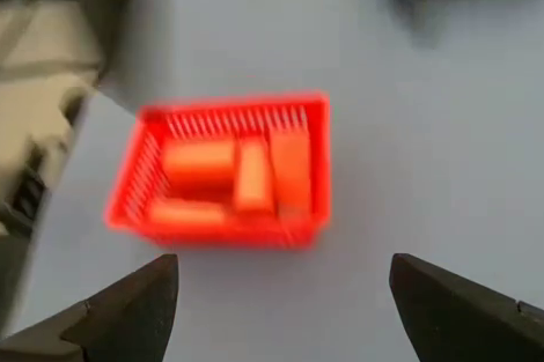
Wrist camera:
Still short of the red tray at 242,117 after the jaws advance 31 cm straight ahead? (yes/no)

No.

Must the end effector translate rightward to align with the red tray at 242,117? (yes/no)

No.

